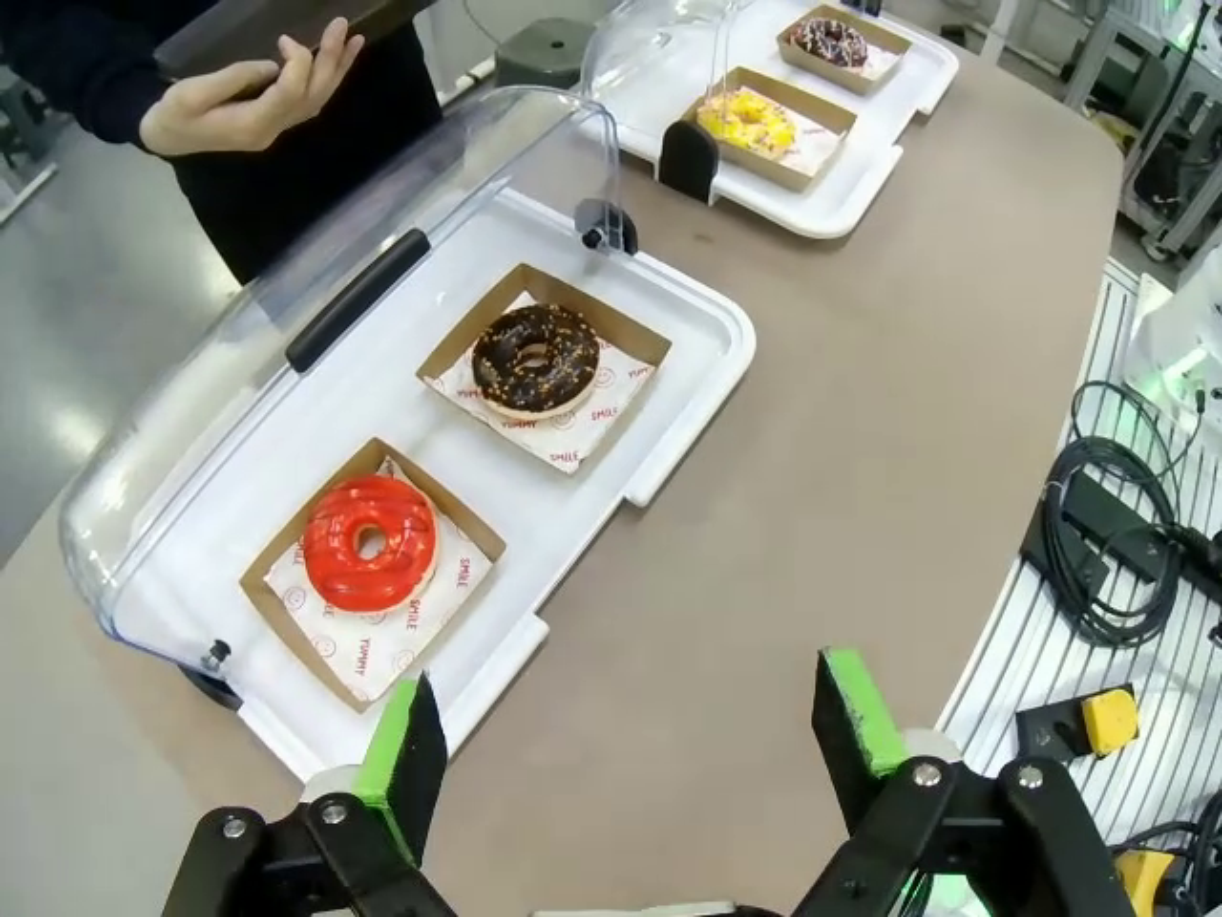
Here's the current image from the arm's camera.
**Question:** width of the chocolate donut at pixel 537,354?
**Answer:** 9.3 centimeters or so.

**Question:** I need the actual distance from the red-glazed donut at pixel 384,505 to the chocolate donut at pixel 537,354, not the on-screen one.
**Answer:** Approximately 15.5 centimeters.

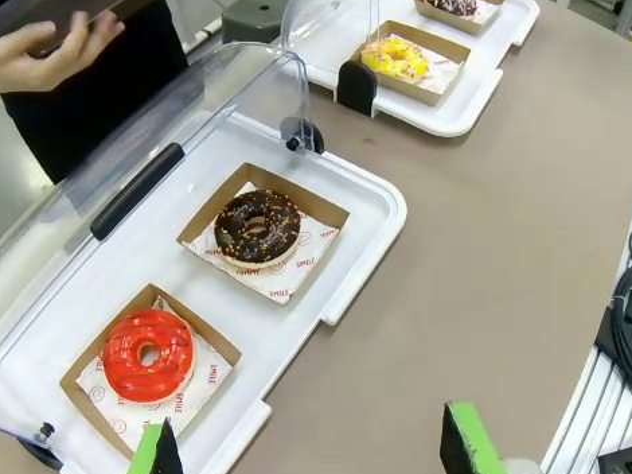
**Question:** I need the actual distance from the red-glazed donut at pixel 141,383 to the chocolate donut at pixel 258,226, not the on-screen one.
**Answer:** Approximately 20.3 centimeters.

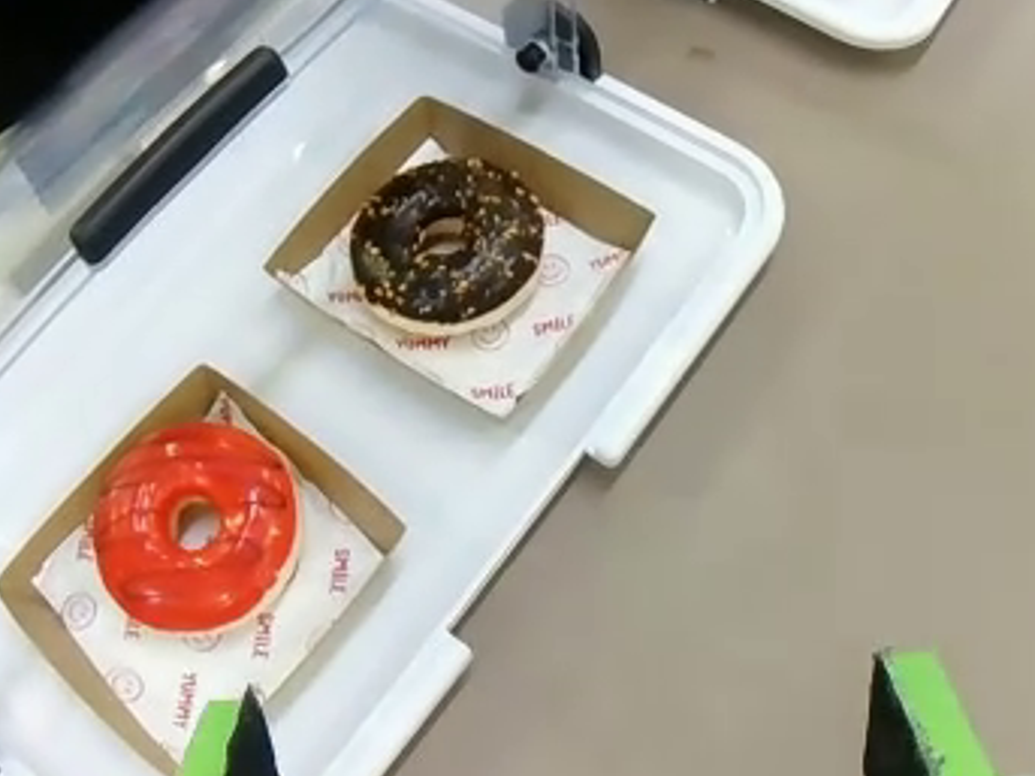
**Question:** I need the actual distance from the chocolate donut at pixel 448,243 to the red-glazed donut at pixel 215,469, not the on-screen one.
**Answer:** Approximately 15.3 centimeters.

